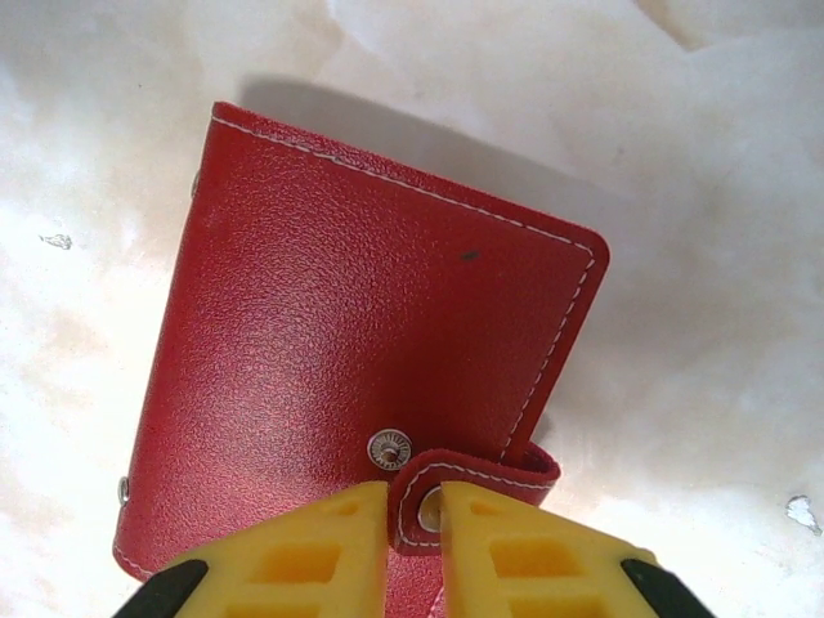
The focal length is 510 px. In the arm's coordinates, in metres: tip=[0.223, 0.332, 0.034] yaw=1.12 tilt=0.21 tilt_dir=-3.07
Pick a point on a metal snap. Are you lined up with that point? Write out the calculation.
Metal snap: pixel (390, 447)
Going straight down, the gripper lands at: (415, 505)
Gap right in the picture ≈ -0.005 m
Gap up in the picture ≈ 0.010 m
Picture right, in the arm's axes = (cos(yaw), sin(yaw)) = (cos(1.12), sin(1.12)) = (0.436, 0.900)
Picture up, in the arm's axes = (-sin(yaw), cos(yaw)) = (-0.900, 0.436)
Move = gap right · picture right + gap up · picture up = -0.005 · (0.436, 0.900) + 0.010 · (-0.900, 0.436) = (-0.011, 0.000) m
Target = tip + move = (0.223, 0.332) + (-0.011, 0.000) = (0.212, 0.332) m
Length of the move = √((-0.011)² + 0.000²) = 0.011 m
Lined up (within 0.02 m)? 0.011 < 0.02, so yes
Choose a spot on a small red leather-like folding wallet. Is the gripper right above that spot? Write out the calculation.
Small red leather-like folding wallet: pixel (374, 321)
Going straight down, the gripper lands at: (415, 505)
Gap right in the picture ≈ -0.008 m
Gap up in the picture ≈ 0.034 m
Picture right, in the arm's axes = (cos(yaw), sin(yaw)) = (cos(1.12), sin(1.12)) = (0.436, 0.900)
Picture up, in the arm's axes = (-sin(yaw), cos(yaw)) = (-0.900, 0.436)
Move = gap right · picture right + gap up · picture up = -0.008 · (0.436, 0.900) + 0.034 · (-0.900, 0.436) = (-0.034, 0.008) m
Target = tip + move = (0.223, 0.332) + (-0.034, 0.008) = (0.189, 0.340) m
Length of the move = √((-0.034)² + 0.008²) = 0.035 m
Lined up (within 0.02 m)? 0.035 ≥ 0.02, so no
